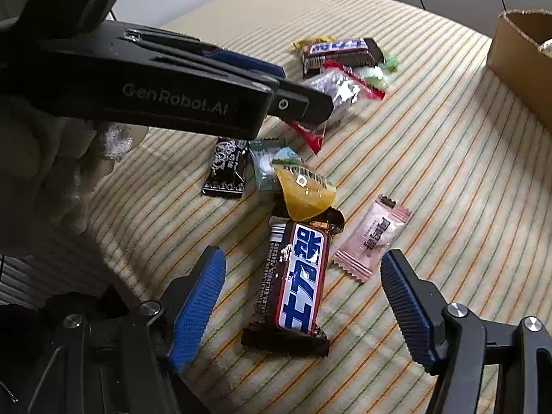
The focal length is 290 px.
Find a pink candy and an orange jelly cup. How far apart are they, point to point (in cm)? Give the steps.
Pink candy: pixel (373, 237), depth ≈ 14.8 cm
Orange jelly cup: pixel (304, 195), depth ≈ 14.4 cm
Difference in the image plane ≈ 4.4 cm
Depth difference = 14.8 - 14.4 = 0.4 cm
Straight-line distance = √(difference in the image plane² + depth difference²) = √(4.4² + 0.4²) = 4.4 cm
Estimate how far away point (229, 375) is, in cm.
11.7
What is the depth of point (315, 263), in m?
0.130
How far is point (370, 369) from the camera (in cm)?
11.2
